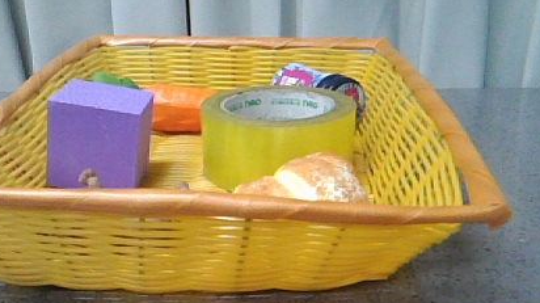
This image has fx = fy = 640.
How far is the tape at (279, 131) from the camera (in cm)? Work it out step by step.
True size ≈ 10.6 cm
Edge pixels: (202, 145), (355, 114)
Size in the image = √((355 − 202)² + (145 − 114)²) = 156 px
Distance from the camera = focal length × true size / size in the image = 640 × 10.6 / 156 = 43.5 cm
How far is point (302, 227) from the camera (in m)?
0.267
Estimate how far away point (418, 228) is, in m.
0.267
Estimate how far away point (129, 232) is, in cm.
27.4
